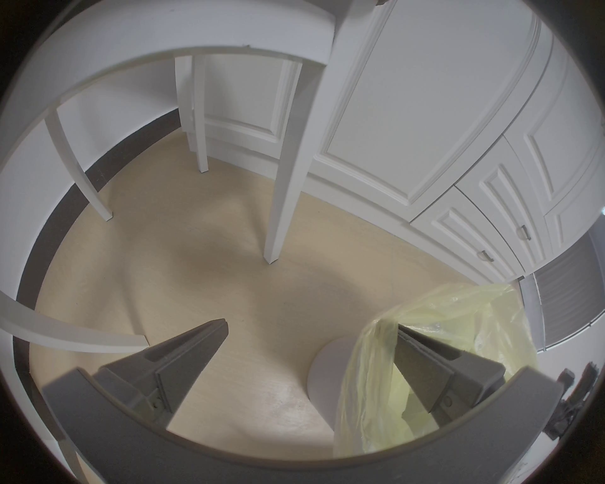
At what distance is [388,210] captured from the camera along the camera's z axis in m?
0.462

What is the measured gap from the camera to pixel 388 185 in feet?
1.288

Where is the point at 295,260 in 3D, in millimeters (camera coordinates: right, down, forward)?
(-18, 43, 389)

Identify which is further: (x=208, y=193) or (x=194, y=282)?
(x=208, y=193)

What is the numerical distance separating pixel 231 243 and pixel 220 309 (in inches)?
5.93

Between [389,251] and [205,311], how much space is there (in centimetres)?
53.4

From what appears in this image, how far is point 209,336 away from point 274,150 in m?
0.448

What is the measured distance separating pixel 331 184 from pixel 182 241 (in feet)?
1.381

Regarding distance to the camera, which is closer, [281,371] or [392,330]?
[392,330]

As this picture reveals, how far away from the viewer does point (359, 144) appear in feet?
1.091

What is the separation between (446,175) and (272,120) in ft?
1.477

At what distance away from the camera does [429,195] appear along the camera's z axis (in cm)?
36.3

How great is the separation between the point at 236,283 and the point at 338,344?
239mm

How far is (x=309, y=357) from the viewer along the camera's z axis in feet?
0.948

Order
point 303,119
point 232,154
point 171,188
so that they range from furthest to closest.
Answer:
point 232,154, point 171,188, point 303,119

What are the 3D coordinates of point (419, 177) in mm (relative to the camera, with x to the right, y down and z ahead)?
(294, -163, 337)

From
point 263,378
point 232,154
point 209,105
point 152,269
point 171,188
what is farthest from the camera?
point 232,154

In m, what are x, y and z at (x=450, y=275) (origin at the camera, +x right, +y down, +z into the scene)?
(0.630, 0.140, 0.539)

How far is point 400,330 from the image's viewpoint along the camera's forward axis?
0.075m

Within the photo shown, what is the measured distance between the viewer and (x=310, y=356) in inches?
11.40

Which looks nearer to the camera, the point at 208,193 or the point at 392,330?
the point at 392,330

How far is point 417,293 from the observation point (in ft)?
1.455

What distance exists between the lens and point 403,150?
30.5 cm
